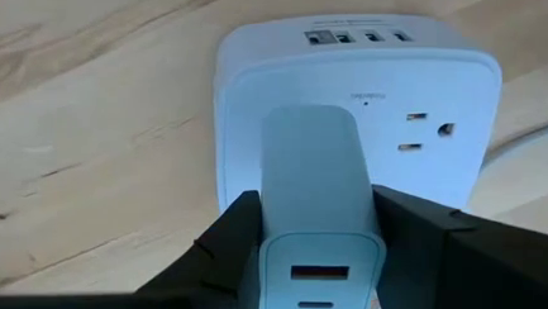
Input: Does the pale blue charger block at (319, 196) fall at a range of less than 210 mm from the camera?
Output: yep
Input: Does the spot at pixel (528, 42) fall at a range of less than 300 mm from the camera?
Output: yep
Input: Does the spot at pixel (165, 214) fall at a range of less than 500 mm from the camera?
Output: yep
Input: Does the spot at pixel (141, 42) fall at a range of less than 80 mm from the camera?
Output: nope
